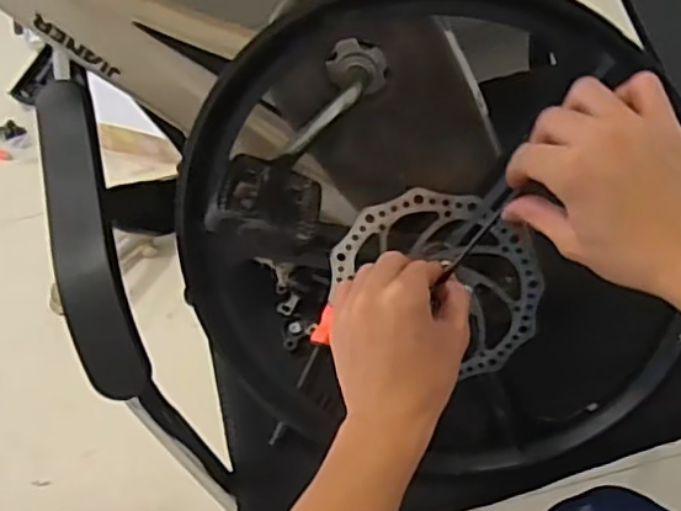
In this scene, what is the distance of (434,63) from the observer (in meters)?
0.56

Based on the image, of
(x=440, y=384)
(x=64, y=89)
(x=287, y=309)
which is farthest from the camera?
(x=287, y=309)

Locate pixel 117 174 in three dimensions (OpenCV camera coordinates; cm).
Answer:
(-46.3, -16.1, 162.0)

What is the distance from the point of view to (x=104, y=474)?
1167 millimetres

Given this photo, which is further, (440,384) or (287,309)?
(287,309)

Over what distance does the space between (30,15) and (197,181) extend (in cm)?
17.6

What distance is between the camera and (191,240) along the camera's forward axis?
592mm

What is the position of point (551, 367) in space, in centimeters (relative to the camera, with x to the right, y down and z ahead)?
(18.1, 9.7, 57.9)

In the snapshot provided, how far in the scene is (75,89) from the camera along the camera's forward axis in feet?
2.17

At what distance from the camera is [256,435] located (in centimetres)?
67.9

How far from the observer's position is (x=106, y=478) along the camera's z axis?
3.818 ft

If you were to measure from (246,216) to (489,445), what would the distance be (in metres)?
0.29

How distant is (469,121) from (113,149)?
1186 millimetres

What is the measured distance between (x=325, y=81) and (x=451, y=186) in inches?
5.16

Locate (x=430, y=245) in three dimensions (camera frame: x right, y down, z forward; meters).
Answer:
(0.072, -0.005, 0.546)

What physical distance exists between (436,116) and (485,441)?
0.28 metres

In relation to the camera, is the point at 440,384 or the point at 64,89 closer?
the point at 440,384

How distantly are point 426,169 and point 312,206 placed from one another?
109mm

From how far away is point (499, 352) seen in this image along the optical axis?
519 millimetres

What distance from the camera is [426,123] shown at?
0.58 meters

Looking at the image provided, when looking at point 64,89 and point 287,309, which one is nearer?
point 64,89

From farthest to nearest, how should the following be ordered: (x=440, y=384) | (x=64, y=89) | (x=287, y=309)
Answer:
(x=287, y=309) → (x=64, y=89) → (x=440, y=384)

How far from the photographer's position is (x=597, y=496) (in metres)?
0.53
